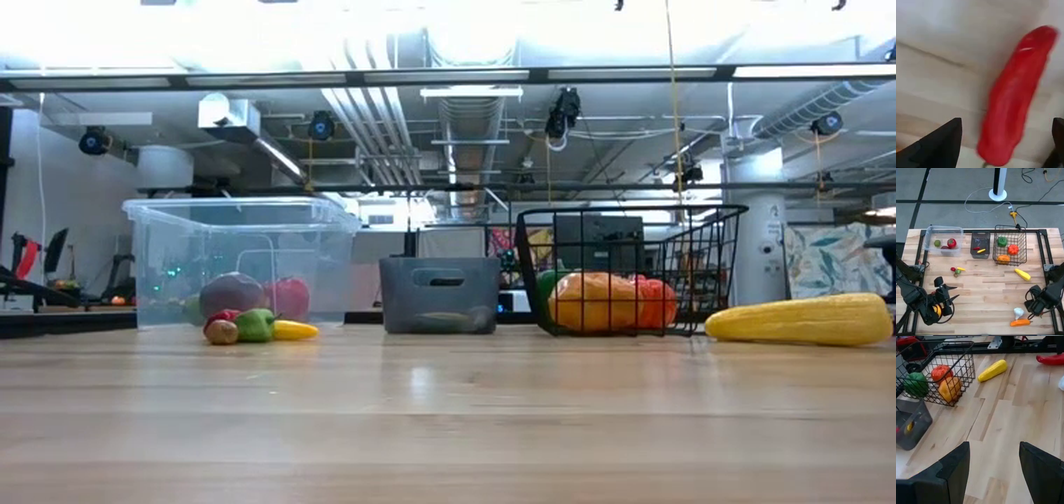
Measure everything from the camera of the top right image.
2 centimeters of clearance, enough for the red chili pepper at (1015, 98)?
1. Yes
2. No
2. No
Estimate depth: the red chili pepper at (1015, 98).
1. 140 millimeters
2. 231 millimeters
1. 140 millimeters
